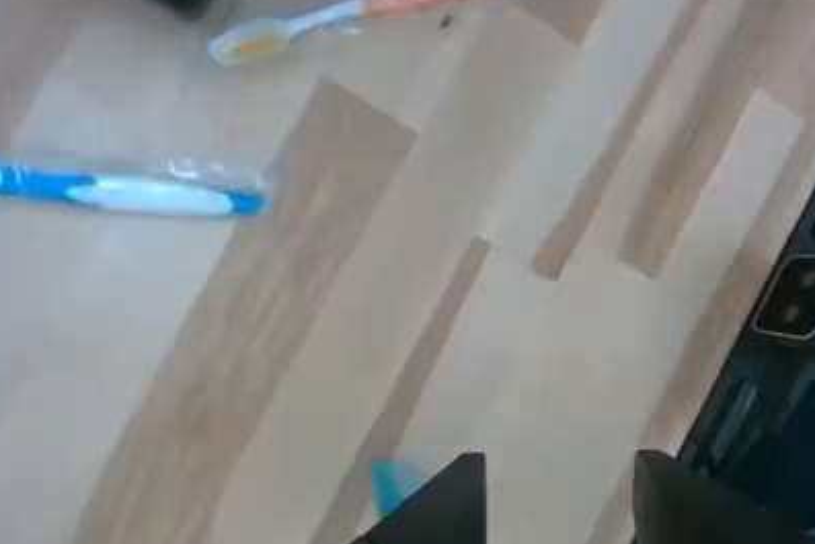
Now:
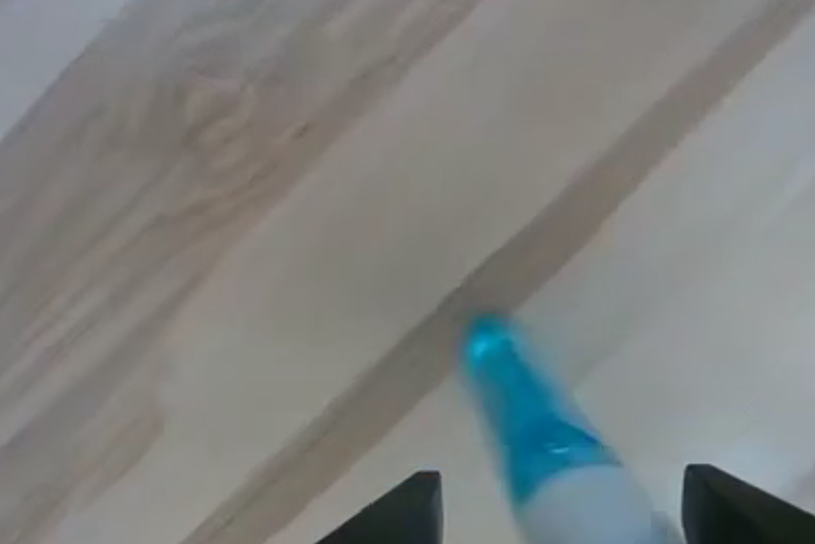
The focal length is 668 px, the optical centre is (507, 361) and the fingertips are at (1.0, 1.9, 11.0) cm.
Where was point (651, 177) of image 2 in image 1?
[439, 362]
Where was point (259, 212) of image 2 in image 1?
[241, 448]
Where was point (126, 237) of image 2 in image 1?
[177, 487]
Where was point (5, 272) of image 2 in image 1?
[122, 525]
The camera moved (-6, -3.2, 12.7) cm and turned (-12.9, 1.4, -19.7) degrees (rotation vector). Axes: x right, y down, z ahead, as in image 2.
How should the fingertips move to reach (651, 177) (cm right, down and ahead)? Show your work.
Match in image 1: (439, 362)
Lens distortion: small
With the camera's turn undone = (439, 362) rotated by (12.9, -1.4, 19.7) degrees = (451, 185)
Disparity in x = 451 − 651 = -200 px
Pixels from centre = 451 − 507 = -56 px
Depth = (focal length × move right − pixels from centre × move ahead) / disparity = (668 × (-6) − (-56) × 12.7) / (-200) = (-4008 − (-711.2)) / (-200) = -3296.8 / (-200) = 16.5 cm
Right of the camera = (x − centre x) × depth / focal length = (651 − 507) × 16.5 / 668 = 3.6 cm
Down from the camera = (y − centre y) × depth / focal length = (177 − 361) × 16.5 / 668 = -4.5 cm
Offset = (right, down, depth) − fingertips = (3.6, -4.5, 16.5) − (1.0, 1.9, 11.0) = (2.6, -6.4, 5.5) cm
Would the fingertips close on that exact spot? no
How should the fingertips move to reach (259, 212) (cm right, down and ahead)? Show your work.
Match in image 1: (241, 448)
Lens distortion: small, but there's too little parallax to triangulate reliably
Estimated depth ≈ 15.0 cm
Right of the camera = (x − centre x) × depth / focal length = (259 − 507) × 15.0 / 668 = -5.6 cm
Down from the camera = (y − centre y) × depth / focal length = (212 − 361) × 15.0 / 668 = -3.3 cm
Offset = (right, down, depth) − fingertips = (-5.6, -3.3, 15.0) − (1.0, 1.9, 11.0) = (-6.6, -5.2, 4.0) cm
Would the fingertips close on that exact spot? no
